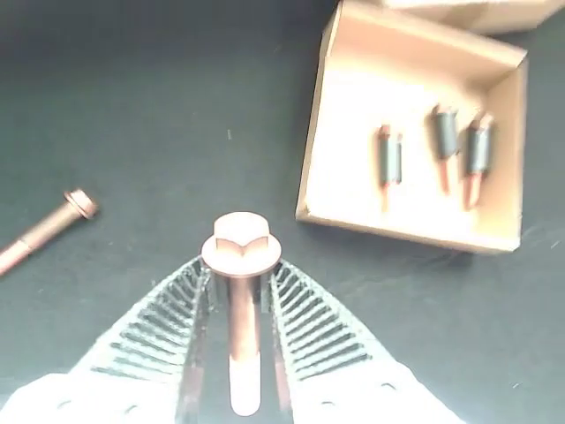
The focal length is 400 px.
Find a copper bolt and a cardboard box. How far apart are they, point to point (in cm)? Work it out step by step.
Copper bolt: pixel (240, 252), depth ~ 11.4 cm
Cardboard box: pixel (344, 177), depth ~ 28.8 cm
Gap across the image ~ 6.9 cm
Depth gap = 28.8 - 11.4 = 17.4 cm
Total distance = sqrt(gap across the image**2 + depth gap**2) = sqrt(6.9**2 + 17.4**2) = 18.7 cm
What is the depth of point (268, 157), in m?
0.28
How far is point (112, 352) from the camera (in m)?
0.09
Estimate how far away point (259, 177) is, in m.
0.28
